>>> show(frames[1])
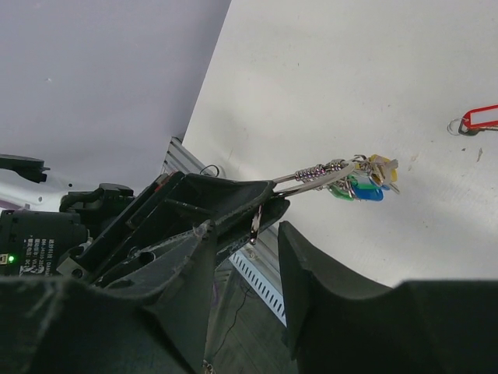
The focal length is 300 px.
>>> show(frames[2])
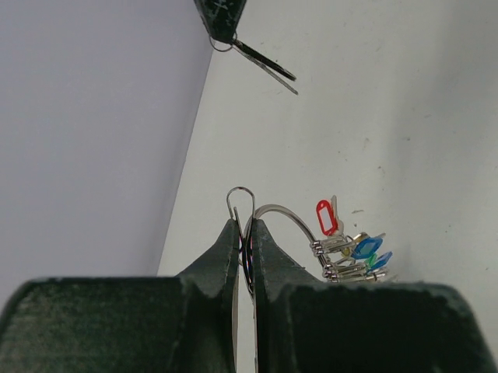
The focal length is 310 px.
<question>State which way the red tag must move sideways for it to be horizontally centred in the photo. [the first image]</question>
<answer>Left.</answer>
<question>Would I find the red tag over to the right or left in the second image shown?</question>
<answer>Right.</answer>
